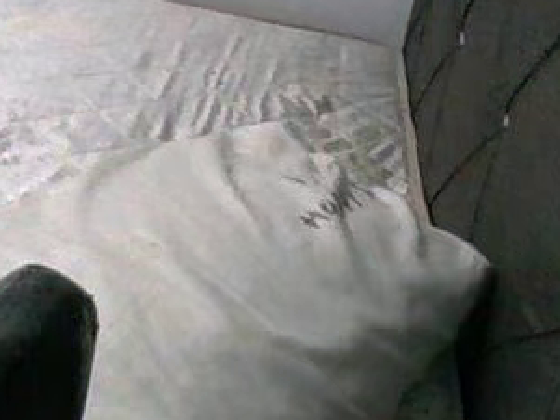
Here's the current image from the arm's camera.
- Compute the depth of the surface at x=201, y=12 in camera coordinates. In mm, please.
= 1305
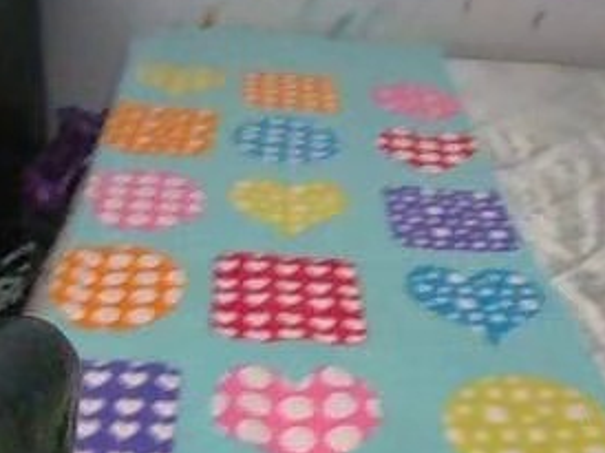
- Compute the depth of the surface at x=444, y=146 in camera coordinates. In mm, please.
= 1066
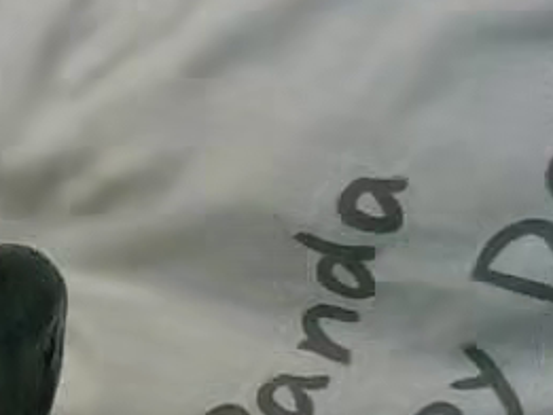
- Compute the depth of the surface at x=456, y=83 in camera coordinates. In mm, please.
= 194
